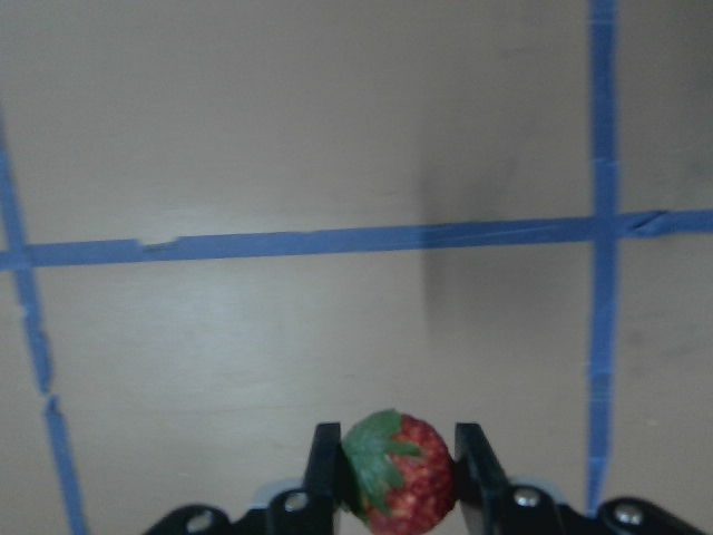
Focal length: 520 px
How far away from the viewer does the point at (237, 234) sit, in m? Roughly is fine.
Around 0.21 metres.
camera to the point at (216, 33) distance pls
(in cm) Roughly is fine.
Around 20 centimetres.
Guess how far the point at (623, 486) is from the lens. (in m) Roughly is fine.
Around 0.23 metres.
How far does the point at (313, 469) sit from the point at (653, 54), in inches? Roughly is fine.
Around 7 inches.
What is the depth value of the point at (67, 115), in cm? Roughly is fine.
Around 21 centimetres.
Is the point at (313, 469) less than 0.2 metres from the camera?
Yes.
